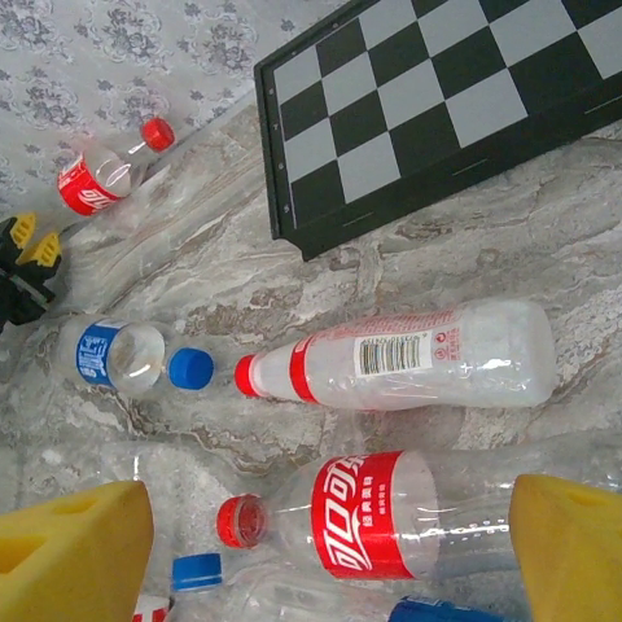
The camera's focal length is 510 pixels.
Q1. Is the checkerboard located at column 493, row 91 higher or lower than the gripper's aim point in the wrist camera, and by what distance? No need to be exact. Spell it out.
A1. up by six centimetres

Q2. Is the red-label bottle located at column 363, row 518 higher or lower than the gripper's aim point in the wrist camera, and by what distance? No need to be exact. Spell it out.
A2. down by twelve centimetres

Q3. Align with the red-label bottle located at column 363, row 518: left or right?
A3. right

